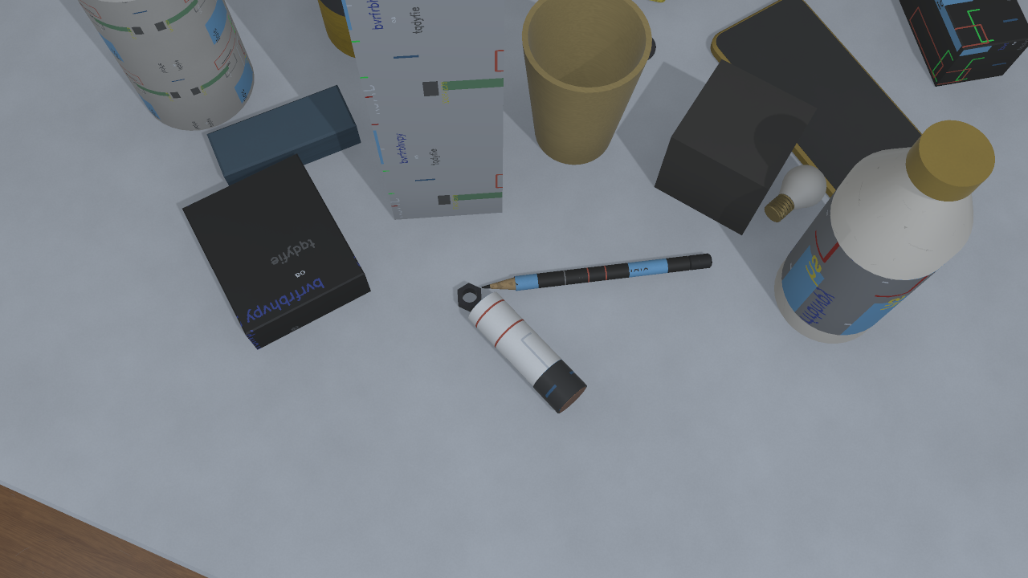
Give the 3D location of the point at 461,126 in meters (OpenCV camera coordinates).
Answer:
(-0.025, -0.077, 0.441)

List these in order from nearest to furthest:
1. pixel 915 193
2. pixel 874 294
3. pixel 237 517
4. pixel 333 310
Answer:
pixel 915 193 → pixel 874 294 → pixel 237 517 → pixel 333 310

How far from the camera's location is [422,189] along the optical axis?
1.631 ft

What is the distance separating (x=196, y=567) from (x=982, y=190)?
0.477m

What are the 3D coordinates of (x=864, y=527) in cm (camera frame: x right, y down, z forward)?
(17.7, 12.1, 47.3)

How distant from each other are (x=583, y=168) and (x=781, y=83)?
0.131 m

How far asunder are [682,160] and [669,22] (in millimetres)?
126

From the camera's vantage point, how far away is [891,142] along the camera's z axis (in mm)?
544

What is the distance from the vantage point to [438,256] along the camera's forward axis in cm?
52.3

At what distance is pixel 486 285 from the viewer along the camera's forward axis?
51.2 cm

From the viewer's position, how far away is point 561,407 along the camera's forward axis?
476 mm

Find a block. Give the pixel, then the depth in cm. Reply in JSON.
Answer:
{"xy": [286, 135], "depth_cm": 52.4}

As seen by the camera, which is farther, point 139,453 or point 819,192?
point 819,192

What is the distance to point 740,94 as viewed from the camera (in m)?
0.497

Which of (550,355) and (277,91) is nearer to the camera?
(550,355)

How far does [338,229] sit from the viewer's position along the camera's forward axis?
498 millimetres

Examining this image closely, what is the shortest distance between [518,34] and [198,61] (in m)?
0.192

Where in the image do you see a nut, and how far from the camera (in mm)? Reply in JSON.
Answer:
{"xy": [468, 290], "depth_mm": 511}

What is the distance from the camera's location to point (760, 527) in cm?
47.2
